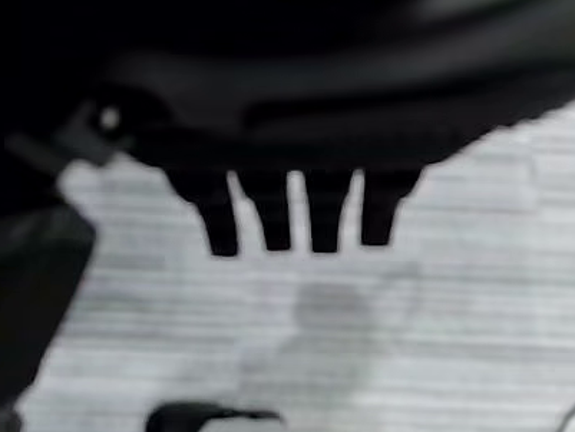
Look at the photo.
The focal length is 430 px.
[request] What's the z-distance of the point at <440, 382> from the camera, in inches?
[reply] 22.2
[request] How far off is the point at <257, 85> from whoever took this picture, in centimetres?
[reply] 5.5
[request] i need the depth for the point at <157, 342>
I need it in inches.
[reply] 25.2
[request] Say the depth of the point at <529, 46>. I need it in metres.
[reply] 0.047
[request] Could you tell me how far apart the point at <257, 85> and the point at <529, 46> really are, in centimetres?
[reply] 3.1
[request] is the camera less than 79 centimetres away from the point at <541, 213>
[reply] Yep.
